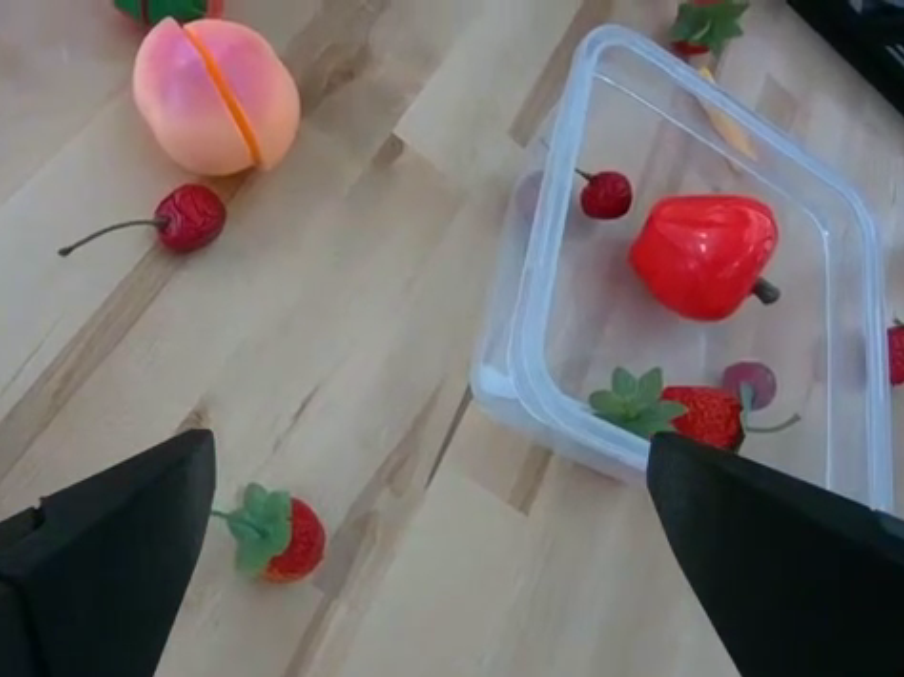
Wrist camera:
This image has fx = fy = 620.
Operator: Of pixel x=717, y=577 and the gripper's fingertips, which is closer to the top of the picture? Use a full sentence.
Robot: The gripper's fingertips are closer to the top edge than pixel x=717, y=577.
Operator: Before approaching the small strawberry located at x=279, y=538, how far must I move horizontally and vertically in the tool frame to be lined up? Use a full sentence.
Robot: It's 4.1 centimetres left and 6.3 centimetres down in the gripper's frame.
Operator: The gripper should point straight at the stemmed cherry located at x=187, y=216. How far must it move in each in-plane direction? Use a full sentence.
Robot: To point right at the stemmed cherry located at x=187, y=216, I need to shift 7.5 centimetres left and 2.7 centimetres up.
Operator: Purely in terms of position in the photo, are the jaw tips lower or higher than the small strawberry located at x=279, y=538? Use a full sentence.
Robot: In the photo, the jaw tips appear higher than the small strawberry located at x=279, y=538.
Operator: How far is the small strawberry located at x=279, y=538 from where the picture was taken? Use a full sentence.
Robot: The depth of the small strawberry located at x=279, y=538 is 18.8 centimetres.
